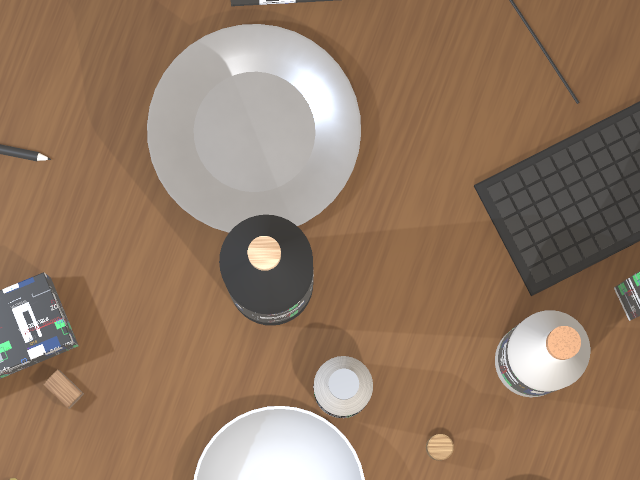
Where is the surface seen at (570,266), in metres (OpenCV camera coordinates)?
(0.260, 0.027, 2.255)

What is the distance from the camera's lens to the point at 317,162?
7.456 ft

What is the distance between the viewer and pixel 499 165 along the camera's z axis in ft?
7.482

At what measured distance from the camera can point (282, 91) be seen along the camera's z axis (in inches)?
89.95

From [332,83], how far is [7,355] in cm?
43.9

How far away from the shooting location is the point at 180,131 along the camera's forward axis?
2275 millimetres

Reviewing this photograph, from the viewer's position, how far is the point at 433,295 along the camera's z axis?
7.432ft

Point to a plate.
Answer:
(253,127)

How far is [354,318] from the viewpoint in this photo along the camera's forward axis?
2.263 metres

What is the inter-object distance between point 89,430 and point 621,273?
576 mm

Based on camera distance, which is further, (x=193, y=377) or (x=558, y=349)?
(x=193, y=377)

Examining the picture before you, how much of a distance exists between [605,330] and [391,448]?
0.254 meters

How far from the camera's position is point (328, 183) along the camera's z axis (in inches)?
89.07

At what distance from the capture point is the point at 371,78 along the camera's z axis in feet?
7.515

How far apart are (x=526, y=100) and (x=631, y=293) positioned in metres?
0.247

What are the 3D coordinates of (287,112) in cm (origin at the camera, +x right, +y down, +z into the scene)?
(-3.4, -13.4, 228.2)

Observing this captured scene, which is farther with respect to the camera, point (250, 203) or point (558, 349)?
point (250, 203)
